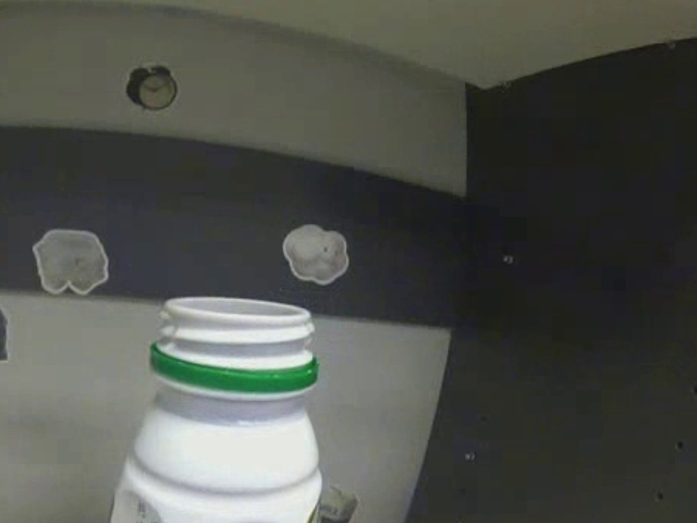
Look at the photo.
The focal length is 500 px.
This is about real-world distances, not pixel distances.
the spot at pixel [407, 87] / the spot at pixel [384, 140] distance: 6.2 centimetres
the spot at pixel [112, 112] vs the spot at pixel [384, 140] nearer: The spot at pixel [112, 112]
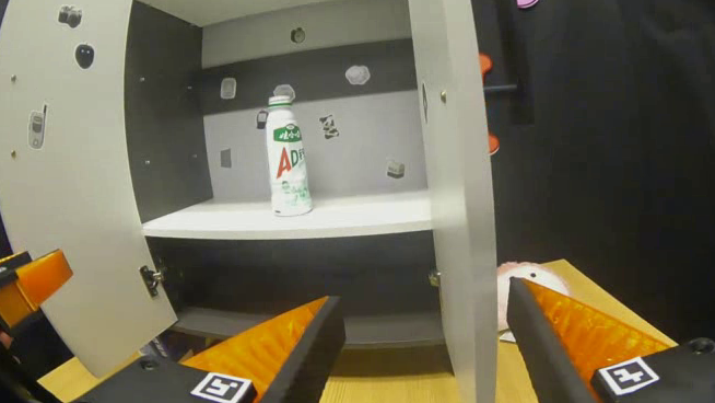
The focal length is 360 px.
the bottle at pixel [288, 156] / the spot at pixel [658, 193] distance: 99.9 centimetres
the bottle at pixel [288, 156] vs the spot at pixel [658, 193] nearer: The bottle at pixel [288, 156]
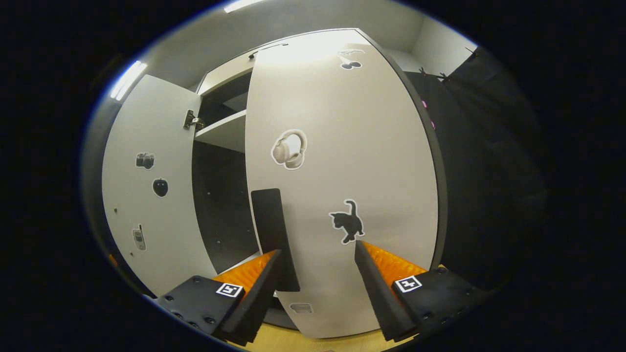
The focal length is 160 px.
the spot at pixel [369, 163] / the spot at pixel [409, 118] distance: 10.4 centimetres
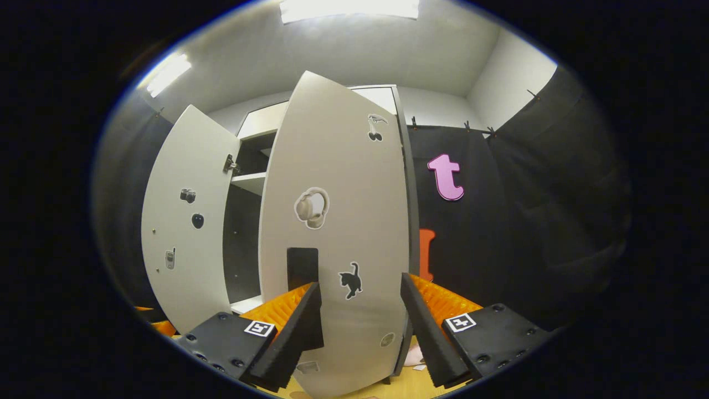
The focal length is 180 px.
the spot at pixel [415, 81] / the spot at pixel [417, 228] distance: 225.8 centimetres
